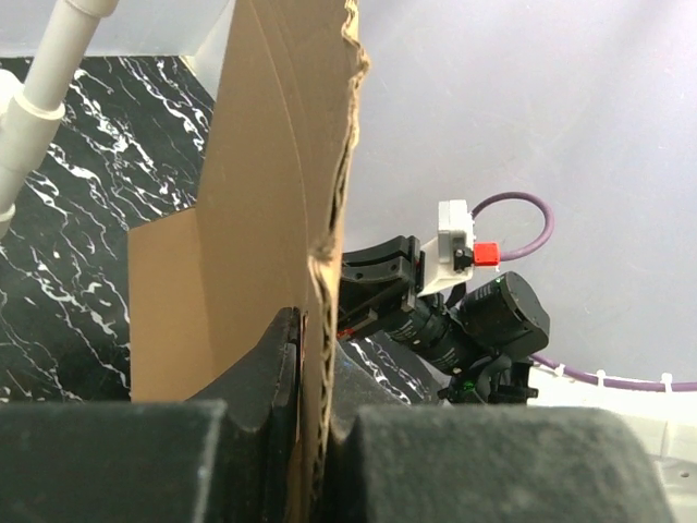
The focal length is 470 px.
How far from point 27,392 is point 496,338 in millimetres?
409

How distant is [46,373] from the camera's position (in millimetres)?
387

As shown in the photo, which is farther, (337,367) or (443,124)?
(443,124)

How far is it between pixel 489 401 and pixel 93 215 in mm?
461

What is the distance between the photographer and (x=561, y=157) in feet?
2.141

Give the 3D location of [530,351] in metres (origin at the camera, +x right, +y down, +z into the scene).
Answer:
(0.167, 0.083, 0.446)

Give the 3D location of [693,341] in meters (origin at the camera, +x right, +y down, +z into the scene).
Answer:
(0.467, 0.109, 0.673)

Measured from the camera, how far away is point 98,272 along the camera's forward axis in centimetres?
47.2

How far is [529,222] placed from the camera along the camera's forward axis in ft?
2.290

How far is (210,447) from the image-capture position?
0.035 meters

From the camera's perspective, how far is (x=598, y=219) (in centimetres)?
66.2

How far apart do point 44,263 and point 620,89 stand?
26.96 inches

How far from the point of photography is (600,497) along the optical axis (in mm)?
31

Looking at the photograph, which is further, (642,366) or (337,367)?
(642,366)

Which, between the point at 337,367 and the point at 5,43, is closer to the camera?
the point at 337,367

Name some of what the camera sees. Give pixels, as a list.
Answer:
- cardboard [259, 163]

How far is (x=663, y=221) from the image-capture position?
63.3 centimetres

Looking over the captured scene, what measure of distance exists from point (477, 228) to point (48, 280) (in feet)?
1.878
